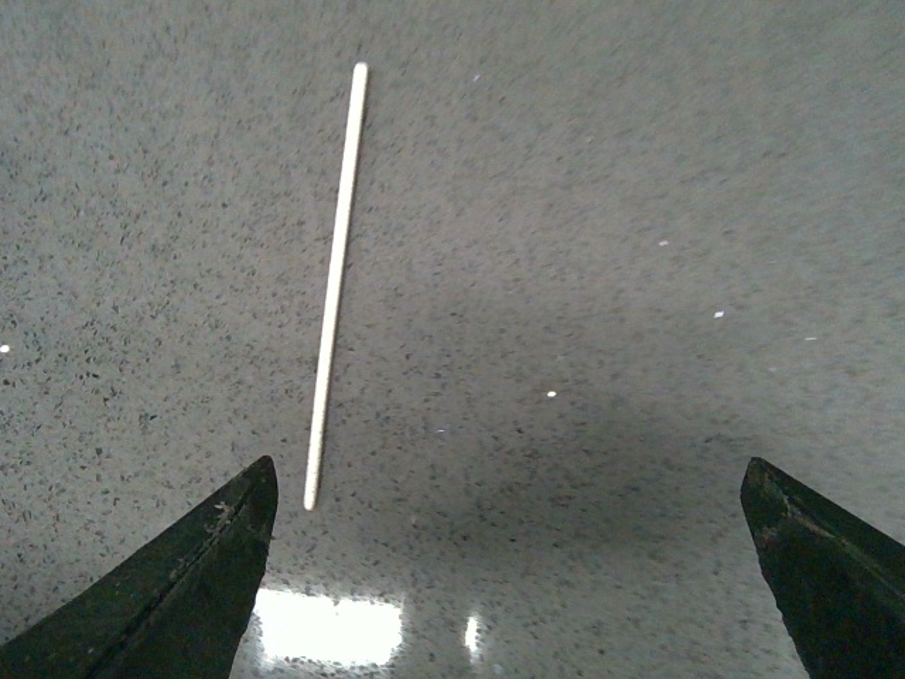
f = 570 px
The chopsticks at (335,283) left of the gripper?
yes
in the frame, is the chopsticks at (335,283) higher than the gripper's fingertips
Yes.
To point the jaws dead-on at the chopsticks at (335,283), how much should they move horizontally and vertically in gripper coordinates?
Move the gripper 6.4 centimetres to the left and 3.8 centimetres down.
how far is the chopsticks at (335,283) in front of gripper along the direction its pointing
Roughly 17.0 centimetres ahead of the tips.
